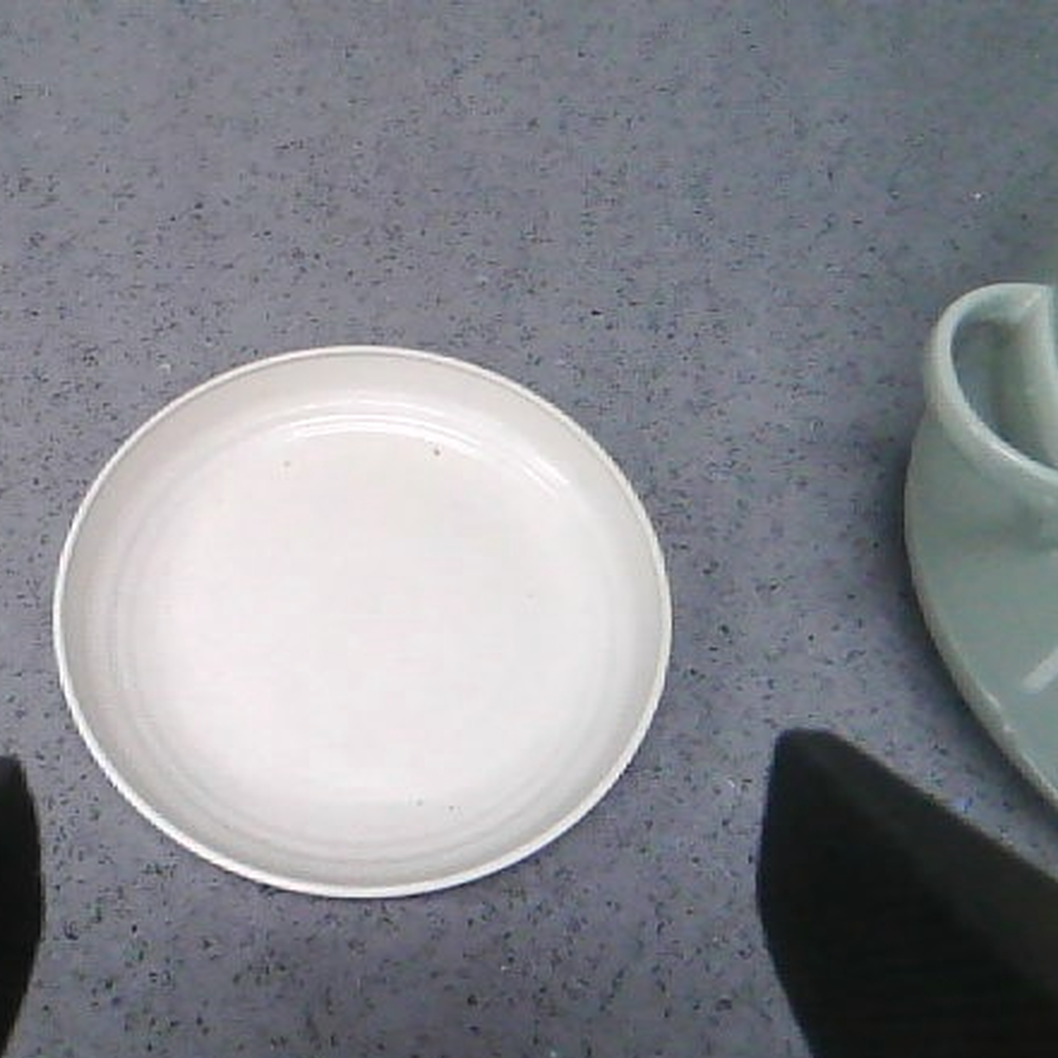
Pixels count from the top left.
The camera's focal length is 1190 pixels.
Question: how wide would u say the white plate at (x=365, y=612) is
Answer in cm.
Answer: 19.4 centimetres

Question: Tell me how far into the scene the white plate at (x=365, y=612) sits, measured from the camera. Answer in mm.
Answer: 399 millimetres

